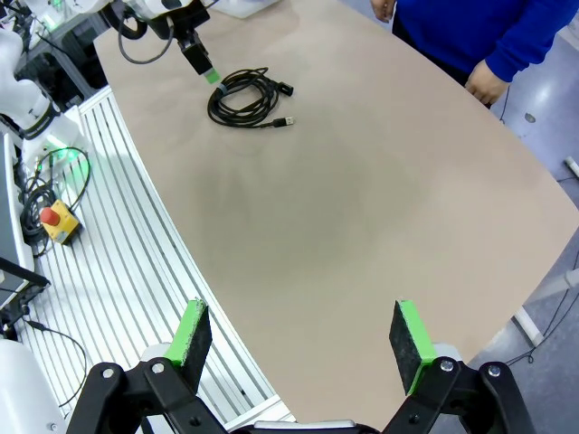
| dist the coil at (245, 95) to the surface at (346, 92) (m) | 0.19 |
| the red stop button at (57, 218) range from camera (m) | 0.63 |
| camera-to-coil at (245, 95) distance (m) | 0.59 |
